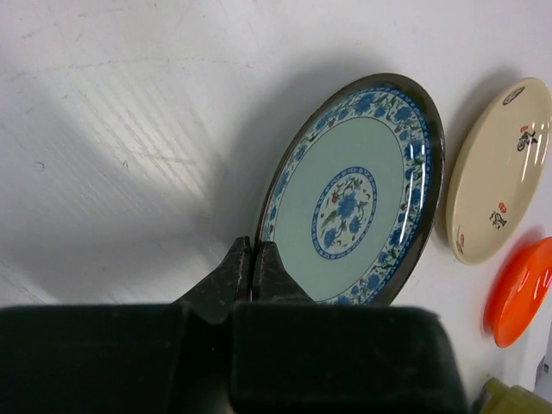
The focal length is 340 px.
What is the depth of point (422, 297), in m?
0.287
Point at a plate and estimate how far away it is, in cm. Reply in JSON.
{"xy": [497, 172], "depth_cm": 29.0}
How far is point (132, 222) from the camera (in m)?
0.128
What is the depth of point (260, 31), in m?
0.134
